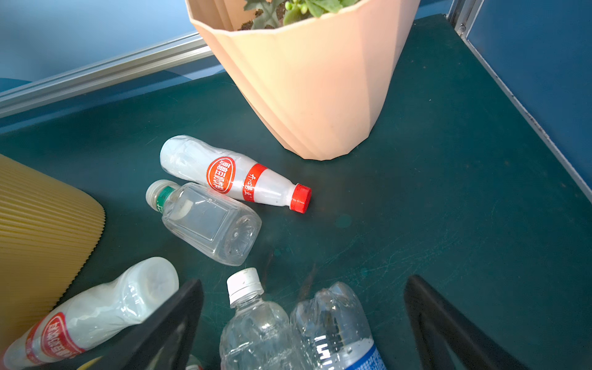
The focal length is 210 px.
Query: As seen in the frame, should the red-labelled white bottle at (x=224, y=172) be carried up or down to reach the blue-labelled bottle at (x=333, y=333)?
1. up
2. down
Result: 2
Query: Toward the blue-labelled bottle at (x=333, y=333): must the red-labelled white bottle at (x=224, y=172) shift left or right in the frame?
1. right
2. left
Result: 1
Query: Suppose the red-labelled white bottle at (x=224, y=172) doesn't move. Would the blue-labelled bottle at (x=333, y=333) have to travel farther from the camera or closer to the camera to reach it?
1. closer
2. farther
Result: 2
